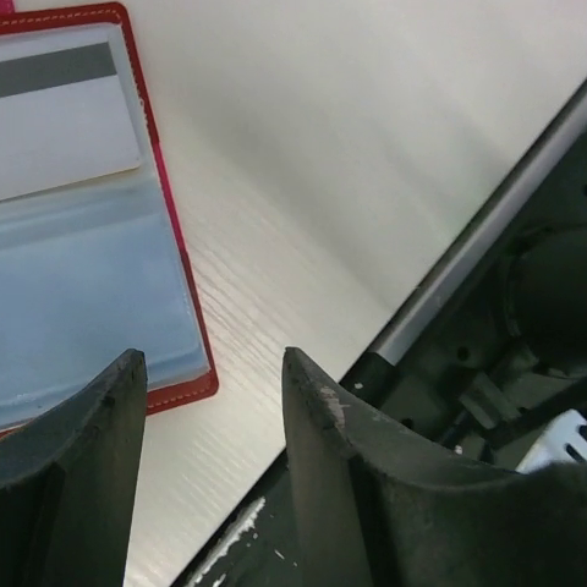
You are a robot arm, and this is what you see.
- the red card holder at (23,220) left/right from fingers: left by 6.8 centimeters
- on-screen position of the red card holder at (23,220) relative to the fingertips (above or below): above
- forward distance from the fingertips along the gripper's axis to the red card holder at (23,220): 6.1 centimeters
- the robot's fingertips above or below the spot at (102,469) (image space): above
